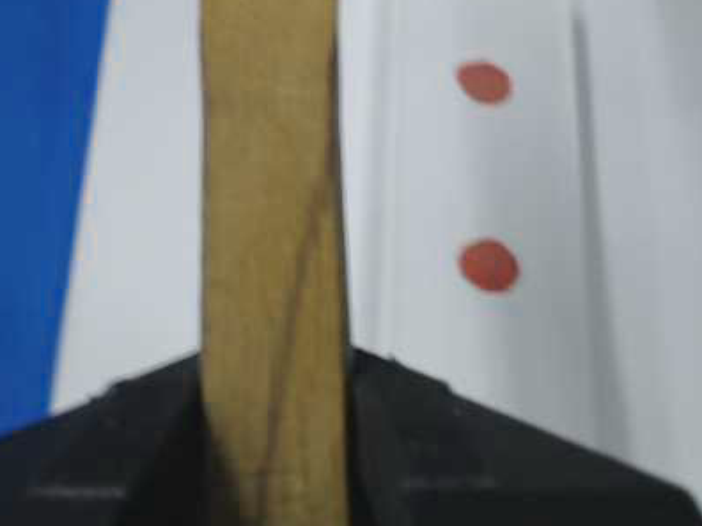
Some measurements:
> From where this photo was taken, how far away is the surface at x=509, y=349, in mm?
I'd estimate 301 millimetres.
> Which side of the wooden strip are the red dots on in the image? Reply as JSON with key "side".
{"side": "right"}
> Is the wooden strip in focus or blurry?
Slightly blurry
> Range to the surface at x=169, y=36, in mm?
The depth is 344 millimetres.
> Estimate depth: the surface at x=64, y=124. Use mm.
About 328 millimetres.
> Which is closer: the surface at x=594, y=105, the spot @ x=270, y=183?
Pretty sure it's the spot @ x=270, y=183.
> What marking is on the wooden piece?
A dark streak runs lengthwise along the wood grain.
